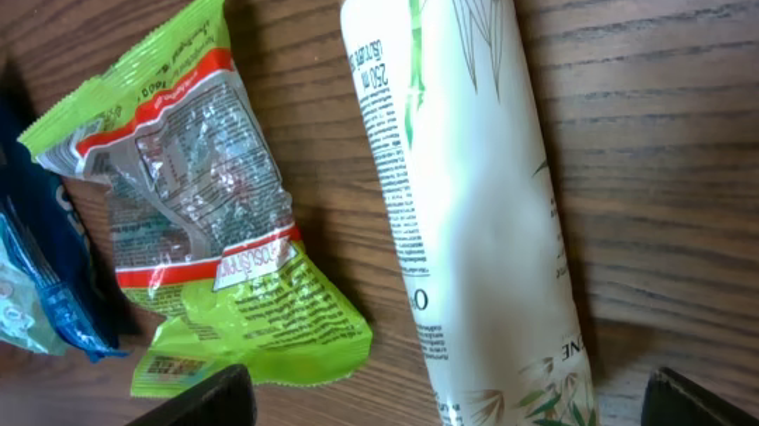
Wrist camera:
Would a gripper moving from the white tube to the blue packet located at (45, 246) need to go leftward in the frame?
1: no
2: yes
Answer:
2
With only the camera's flash as light, would the blue packet located at (45, 246) receive less flash light than the white tube?
1: yes
2: no
Answer:
1
For a person facing the camera, which one is on their left, the blue packet located at (45, 246) or the white tube?
1: the white tube
2: the blue packet
Answer:
1
Comparing closeness to the camera, which of these claims is a mistake: the blue packet located at (45, 246) is nearer or the white tube is nearer?
1: the blue packet is nearer
2: the white tube is nearer
Answer:
1
